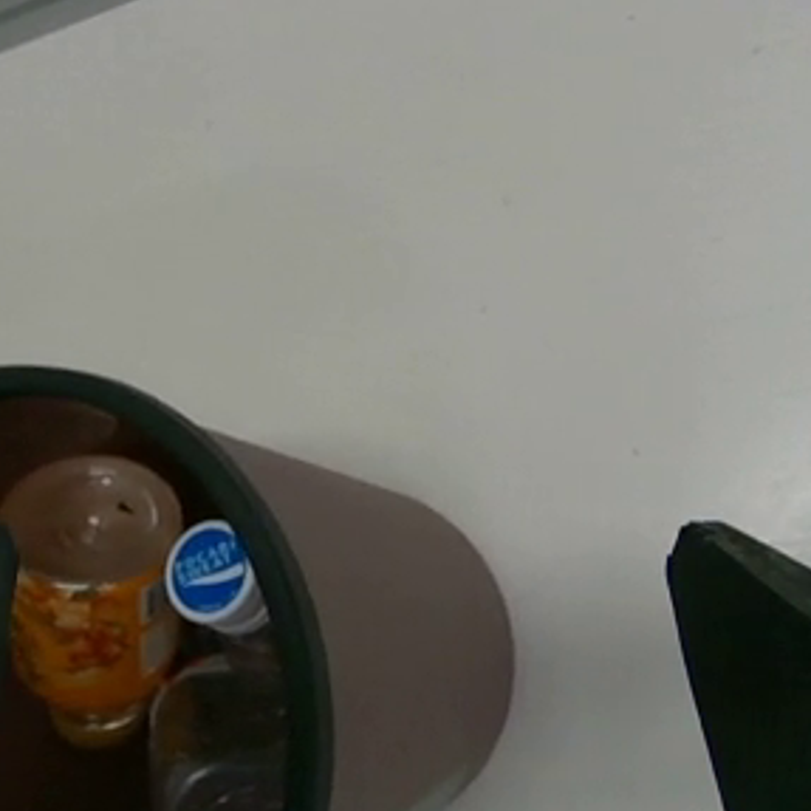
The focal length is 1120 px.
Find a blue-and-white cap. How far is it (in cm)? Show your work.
Location: (204, 572)
Edge pixels: (192, 528), (227, 635)
Span in pixels = sqrt((227 - 192)^2 + (635 - 528)^2) = 113 px
True span: about 3.2 cm
Depth = focal length * true span / span in pixels = 1120 * 3.2 / 113 = 31.7 cm
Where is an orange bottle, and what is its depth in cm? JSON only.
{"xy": [91, 594], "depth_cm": 35.7}
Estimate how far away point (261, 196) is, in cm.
58.0
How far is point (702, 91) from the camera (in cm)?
49.7
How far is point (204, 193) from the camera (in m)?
0.594
